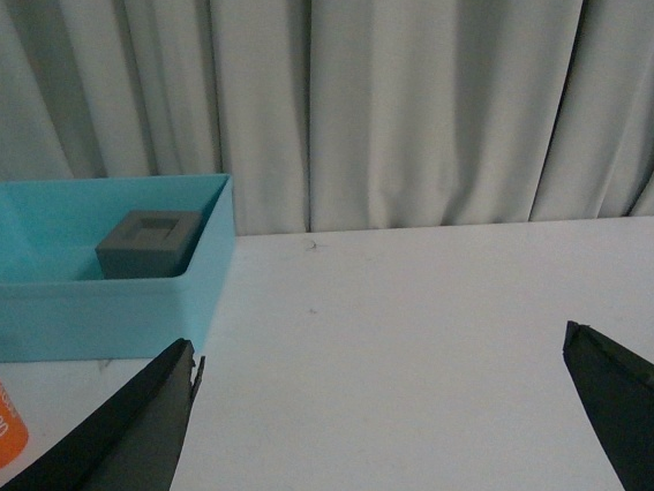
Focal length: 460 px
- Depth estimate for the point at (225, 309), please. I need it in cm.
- about 52.8 cm
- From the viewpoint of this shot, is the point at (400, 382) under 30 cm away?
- no
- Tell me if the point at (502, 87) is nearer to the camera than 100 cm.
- yes
